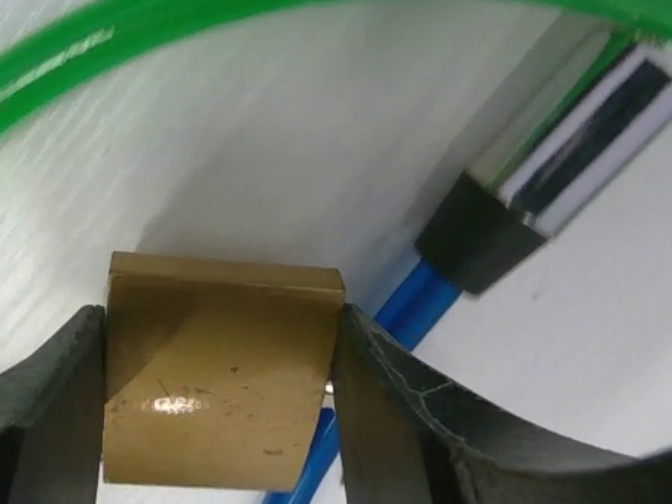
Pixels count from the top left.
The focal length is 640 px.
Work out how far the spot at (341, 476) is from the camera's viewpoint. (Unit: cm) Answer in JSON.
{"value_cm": 20.0}

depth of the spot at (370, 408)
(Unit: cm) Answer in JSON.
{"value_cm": 10.2}

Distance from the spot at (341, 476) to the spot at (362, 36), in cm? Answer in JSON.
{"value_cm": 13.0}

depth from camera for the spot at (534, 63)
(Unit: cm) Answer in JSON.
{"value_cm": 15.1}

